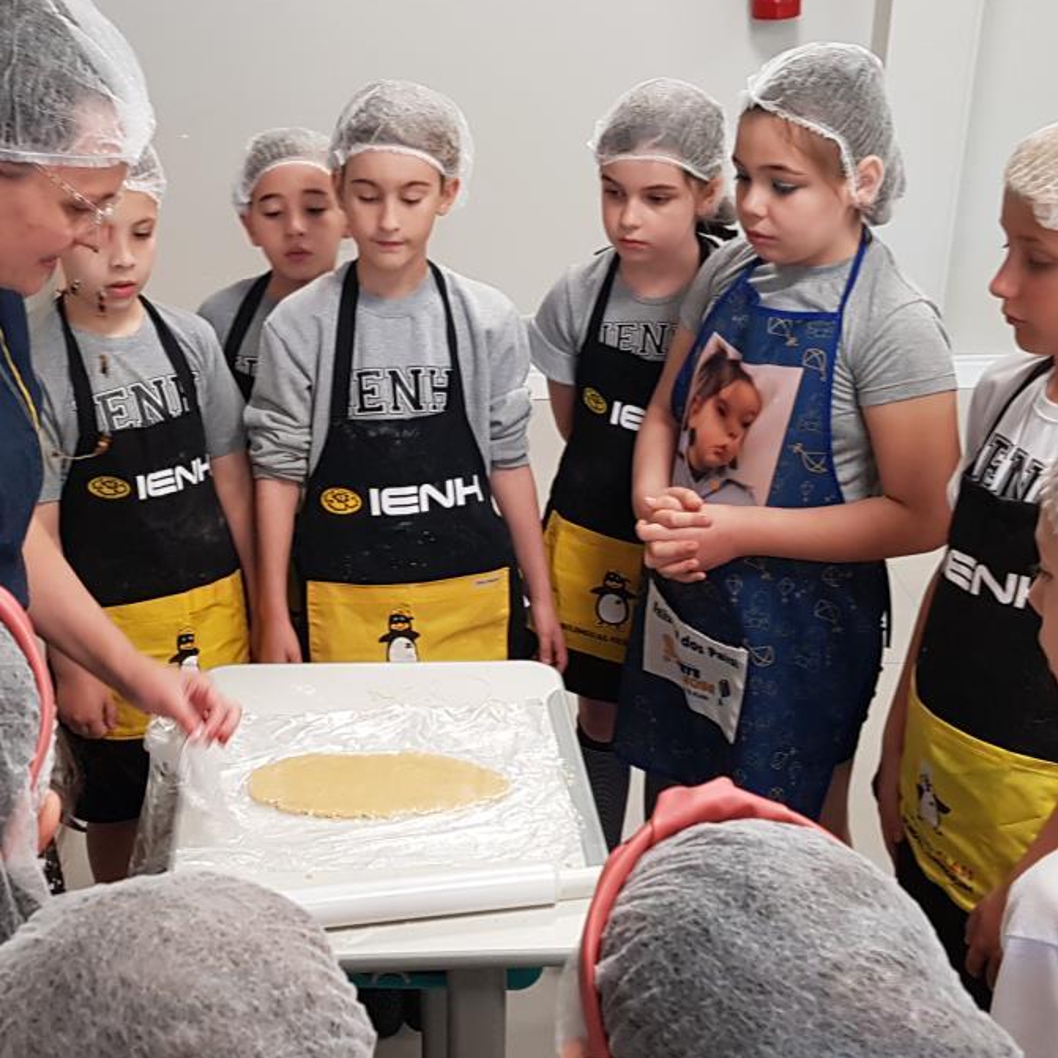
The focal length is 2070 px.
Need the closer of the spot at pixel (727, 391) and the rolled dough to the camera. -> The rolled dough
What's the distance to the spot at pixel (342, 618) from the camera position? Give it in centimeters. Write numbers in words. -> Two hundred ninety-four centimetres
For this image, determine the depth of the plastic wrap on table located at (361, 841). Give it in centimeters. Write numbers in words. -> Two hundred twenty-two centimetres
What is the distance between the camera and the spot at pixel (346, 886)? Give it in centimeters. Write numbers in words. -> Two hundred thirteen centimetres
Estimate the camera's range to the spot at pixel (1009, 659). Give it in centimeters. Write numbers in words. -> Two hundred thirty-six centimetres
